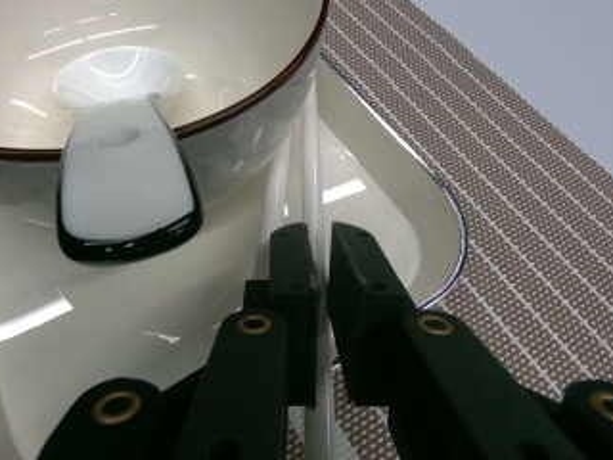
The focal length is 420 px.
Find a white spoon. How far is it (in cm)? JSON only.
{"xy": [131, 209], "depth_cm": 5.1}
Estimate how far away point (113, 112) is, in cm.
7.1
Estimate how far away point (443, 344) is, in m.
0.065
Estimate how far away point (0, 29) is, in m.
0.125
